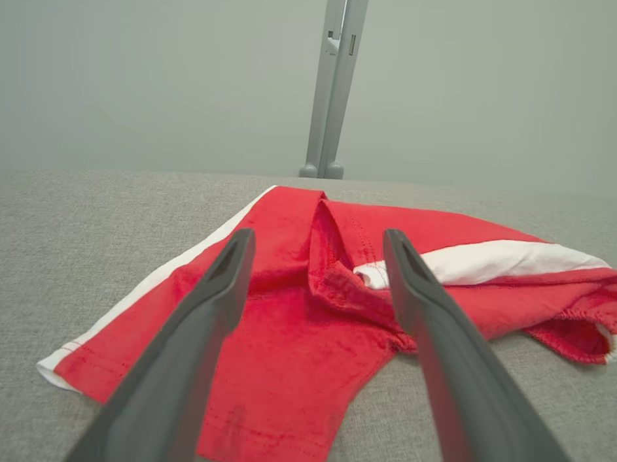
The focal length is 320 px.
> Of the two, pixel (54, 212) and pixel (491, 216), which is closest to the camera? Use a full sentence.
Between pixel (54, 212) and pixel (491, 216), the one that comes first in depth is pixel (54, 212).
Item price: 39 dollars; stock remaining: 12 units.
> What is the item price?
The item price is 39 dollars.
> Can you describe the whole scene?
A red and white cloth item lies loosely folded on a grey textured surface. Two dark, out-of-focus gripper fingers reach in from the bottom of the view. Behind the surface is a plain pale wall or panel with an upright metallic post in front of it.
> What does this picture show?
A crumpled piece of red fabric with white trim lies on a grey surface, with two blurry gripper fingers in front of it.
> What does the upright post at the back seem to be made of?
It seems to be made of silver-grey metal.
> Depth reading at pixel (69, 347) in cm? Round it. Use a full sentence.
The camera depth at pixel (69, 347) is 17cm.
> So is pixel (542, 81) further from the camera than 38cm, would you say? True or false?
true
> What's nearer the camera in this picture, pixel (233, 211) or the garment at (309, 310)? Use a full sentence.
Of pixel (233, 211) and the garment at (309, 310), the shallower in depth is the garment at (309, 310).
